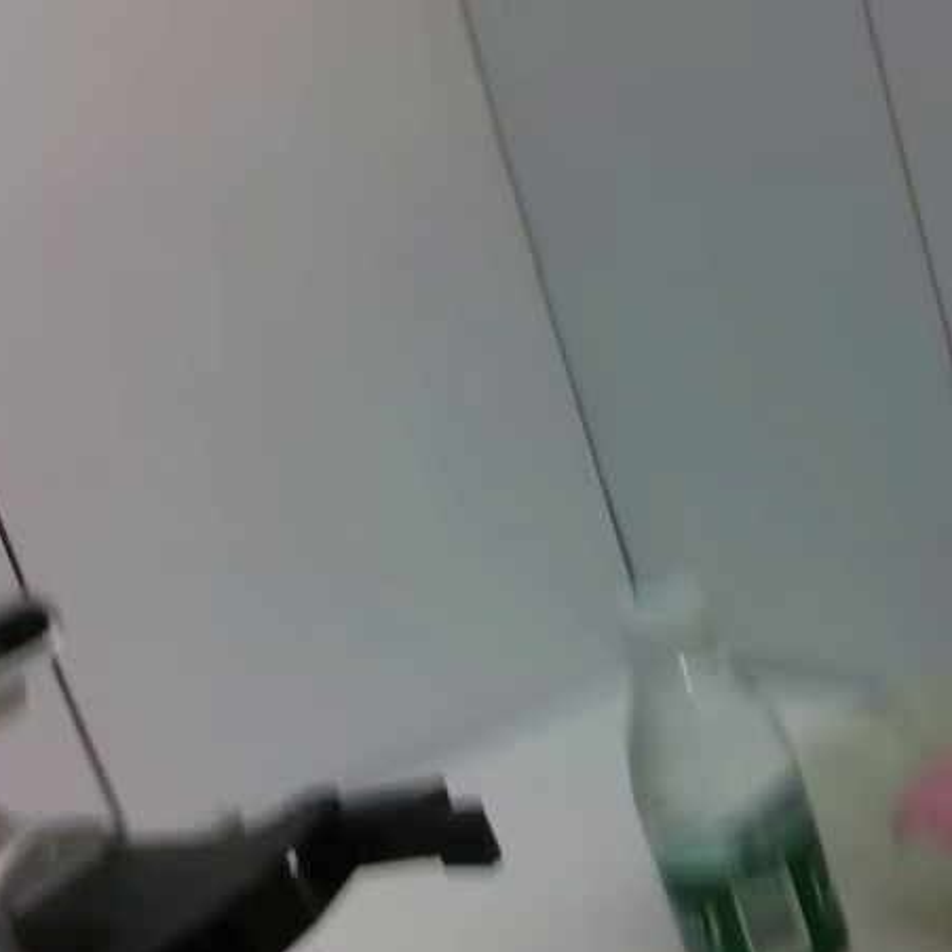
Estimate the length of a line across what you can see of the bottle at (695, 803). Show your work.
Physical size ≈ 5.8 cm
Edges: (639, 821), (801, 772)
Apparent size = √((801 - 639)² + (821 - 772)²) = 169 px
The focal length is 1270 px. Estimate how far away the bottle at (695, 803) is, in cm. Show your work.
Depth = focal length · physical size / apparent size = 1270 · 5.8 / 169 = 43.6 cm
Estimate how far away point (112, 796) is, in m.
0.823
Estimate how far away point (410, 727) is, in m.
0.914
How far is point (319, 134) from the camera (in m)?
0.883
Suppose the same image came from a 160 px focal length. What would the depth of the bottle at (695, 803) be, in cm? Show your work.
Depth = focal length · physical size / apparent size = 160 · 5.8 / 169 = 5.5 cm
